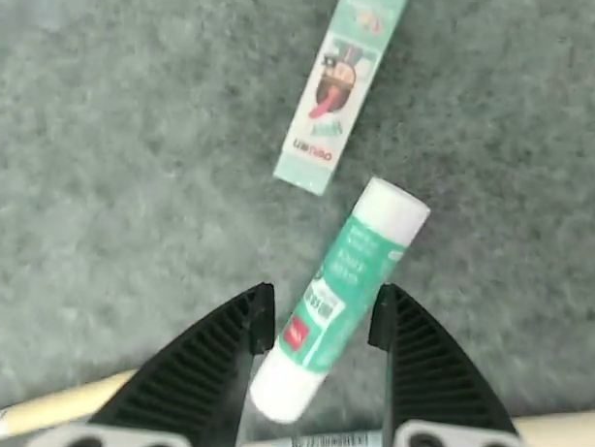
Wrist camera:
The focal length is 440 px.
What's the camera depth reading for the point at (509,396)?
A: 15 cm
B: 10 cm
A
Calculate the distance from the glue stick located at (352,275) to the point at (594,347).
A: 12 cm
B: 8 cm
B
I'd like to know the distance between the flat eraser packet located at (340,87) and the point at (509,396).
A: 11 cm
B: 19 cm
A
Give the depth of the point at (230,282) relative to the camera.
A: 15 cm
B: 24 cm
A
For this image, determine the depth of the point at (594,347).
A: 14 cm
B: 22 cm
A
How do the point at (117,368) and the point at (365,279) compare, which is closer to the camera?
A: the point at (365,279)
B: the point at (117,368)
A
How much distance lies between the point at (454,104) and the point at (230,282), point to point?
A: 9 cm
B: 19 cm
A
